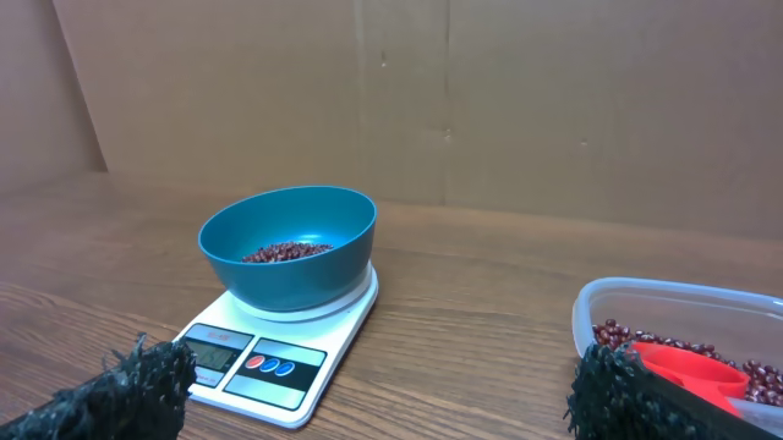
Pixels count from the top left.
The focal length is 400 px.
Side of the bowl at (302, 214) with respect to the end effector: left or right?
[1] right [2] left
2
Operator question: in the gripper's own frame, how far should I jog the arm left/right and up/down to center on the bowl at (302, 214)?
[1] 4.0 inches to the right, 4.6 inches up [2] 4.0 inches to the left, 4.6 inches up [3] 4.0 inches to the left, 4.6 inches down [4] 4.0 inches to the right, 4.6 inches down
3
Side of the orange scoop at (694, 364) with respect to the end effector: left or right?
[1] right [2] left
1
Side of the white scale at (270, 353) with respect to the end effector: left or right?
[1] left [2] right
1
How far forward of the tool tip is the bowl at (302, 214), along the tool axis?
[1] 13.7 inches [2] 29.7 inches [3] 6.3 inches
1
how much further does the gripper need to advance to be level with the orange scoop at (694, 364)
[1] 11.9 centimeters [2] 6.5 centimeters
1
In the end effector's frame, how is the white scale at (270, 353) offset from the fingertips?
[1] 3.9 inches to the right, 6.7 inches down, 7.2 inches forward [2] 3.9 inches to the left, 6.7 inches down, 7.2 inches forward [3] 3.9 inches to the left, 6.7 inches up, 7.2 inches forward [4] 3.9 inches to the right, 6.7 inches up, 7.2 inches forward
2
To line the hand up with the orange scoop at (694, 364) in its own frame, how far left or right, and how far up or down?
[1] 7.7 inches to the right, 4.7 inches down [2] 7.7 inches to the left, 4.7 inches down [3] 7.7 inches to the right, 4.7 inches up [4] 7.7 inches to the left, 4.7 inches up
1
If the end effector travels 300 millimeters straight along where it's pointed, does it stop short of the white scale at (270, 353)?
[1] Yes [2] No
2
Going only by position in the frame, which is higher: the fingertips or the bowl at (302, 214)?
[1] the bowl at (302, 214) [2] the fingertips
1
